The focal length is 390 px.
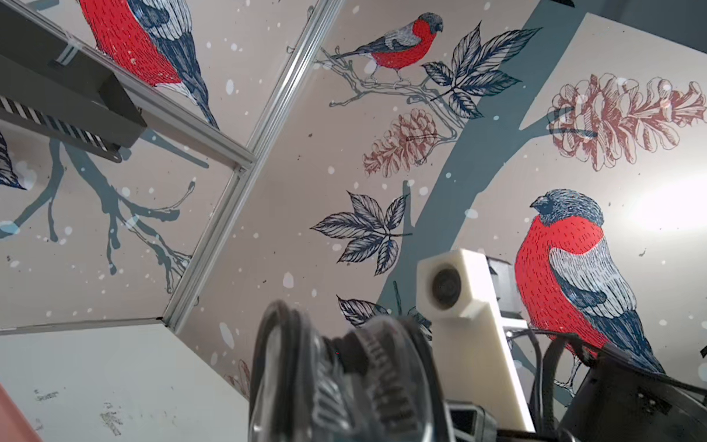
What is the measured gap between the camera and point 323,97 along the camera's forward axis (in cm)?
93.3

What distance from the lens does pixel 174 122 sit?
0.729 metres

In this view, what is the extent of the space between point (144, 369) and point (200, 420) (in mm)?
144

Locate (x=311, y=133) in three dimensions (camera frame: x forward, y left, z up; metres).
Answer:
(0.927, 0.100, 0.183)

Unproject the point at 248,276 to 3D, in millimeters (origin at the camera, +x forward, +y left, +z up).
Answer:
(921, 251, -128)

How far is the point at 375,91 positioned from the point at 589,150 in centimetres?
43.1

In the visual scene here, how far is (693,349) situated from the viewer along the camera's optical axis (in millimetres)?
644

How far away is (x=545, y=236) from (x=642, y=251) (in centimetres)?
15.1

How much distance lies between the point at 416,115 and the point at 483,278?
696 mm

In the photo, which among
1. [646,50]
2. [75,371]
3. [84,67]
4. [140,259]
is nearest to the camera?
[84,67]

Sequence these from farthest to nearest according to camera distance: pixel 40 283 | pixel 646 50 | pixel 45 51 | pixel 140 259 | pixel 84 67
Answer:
pixel 140 259
pixel 646 50
pixel 40 283
pixel 84 67
pixel 45 51

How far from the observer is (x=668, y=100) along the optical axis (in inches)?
27.94

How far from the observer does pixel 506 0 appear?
0.823m

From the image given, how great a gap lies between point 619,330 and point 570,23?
1.734 ft

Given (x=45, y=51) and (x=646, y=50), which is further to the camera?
(x=646, y=50)

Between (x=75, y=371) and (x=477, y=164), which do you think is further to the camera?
(x=477, y=164)

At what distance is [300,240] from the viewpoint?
0.892 m

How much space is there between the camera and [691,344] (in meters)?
0.646

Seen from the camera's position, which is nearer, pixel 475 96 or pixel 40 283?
pixel 40 283

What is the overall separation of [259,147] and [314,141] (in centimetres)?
13.6

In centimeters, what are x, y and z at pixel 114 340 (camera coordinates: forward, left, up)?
(72.1, 46.0, -21.6)

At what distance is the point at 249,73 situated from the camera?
86.2 centimetres

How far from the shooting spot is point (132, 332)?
78.3 centimetres
